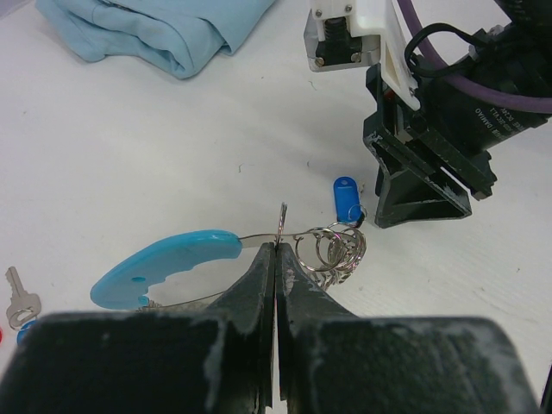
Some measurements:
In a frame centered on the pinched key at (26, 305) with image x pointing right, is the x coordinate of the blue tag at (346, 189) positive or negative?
positive
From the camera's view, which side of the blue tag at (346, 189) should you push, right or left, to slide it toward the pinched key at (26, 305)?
right
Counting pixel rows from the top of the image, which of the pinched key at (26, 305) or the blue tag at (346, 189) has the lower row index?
the blue tag
